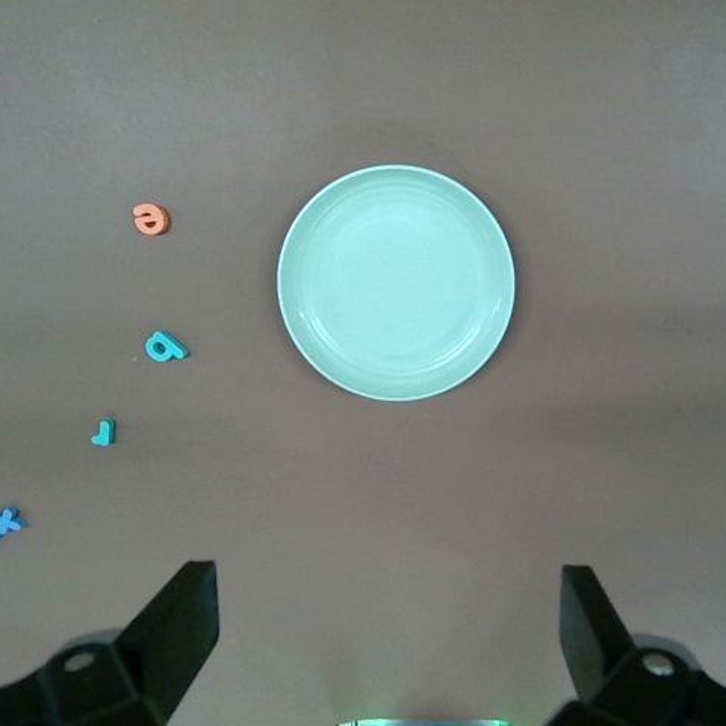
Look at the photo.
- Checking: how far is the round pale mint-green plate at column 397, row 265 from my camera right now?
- 50.2 centimeters
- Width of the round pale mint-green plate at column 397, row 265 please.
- 19.6 centimeters
